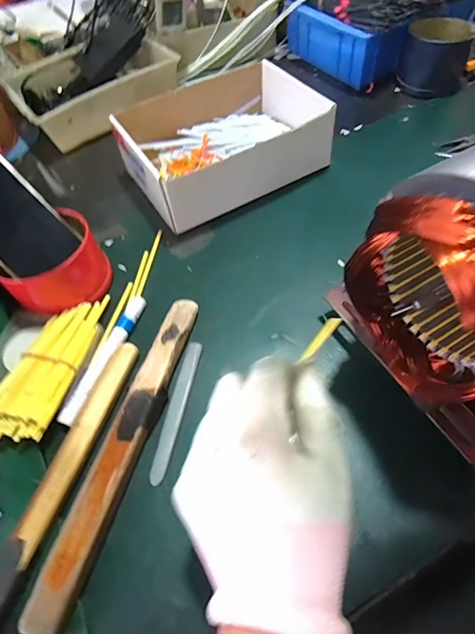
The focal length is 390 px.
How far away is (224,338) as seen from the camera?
0.389 m

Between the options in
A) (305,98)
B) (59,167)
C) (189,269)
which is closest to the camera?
(189,269)

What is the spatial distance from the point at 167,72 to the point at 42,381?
1.720ft

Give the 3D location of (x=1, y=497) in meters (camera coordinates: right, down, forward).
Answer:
(-0.193, 0.147, 0.323)

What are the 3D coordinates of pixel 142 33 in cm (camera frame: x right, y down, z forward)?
(-15.6, -46.4, 63.4)

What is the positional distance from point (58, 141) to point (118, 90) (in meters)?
0.120

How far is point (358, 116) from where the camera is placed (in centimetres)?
58.5

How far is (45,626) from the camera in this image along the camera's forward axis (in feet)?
0.847

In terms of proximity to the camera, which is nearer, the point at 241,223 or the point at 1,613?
the point at 1,613

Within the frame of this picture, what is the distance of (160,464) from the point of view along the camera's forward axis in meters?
0.330

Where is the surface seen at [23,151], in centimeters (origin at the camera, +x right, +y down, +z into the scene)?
(-33.9, -26.2, 61.9)

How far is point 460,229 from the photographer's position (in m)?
0.193

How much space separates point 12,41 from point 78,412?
0.661 metres

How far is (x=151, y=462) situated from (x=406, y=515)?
0.208m

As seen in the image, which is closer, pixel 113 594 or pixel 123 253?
pixel 113 594

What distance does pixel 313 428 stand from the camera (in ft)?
0.687

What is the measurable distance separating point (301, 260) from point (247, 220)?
3.49 inches

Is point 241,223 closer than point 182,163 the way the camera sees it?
Yes

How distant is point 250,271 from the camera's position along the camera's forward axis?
0.435 metres

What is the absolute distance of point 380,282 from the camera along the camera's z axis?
301mm

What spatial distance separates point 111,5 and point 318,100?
0.529 m

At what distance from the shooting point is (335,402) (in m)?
0.350

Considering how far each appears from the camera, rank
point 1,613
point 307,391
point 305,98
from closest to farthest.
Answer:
point 307,391
point 1,613
point 305,98
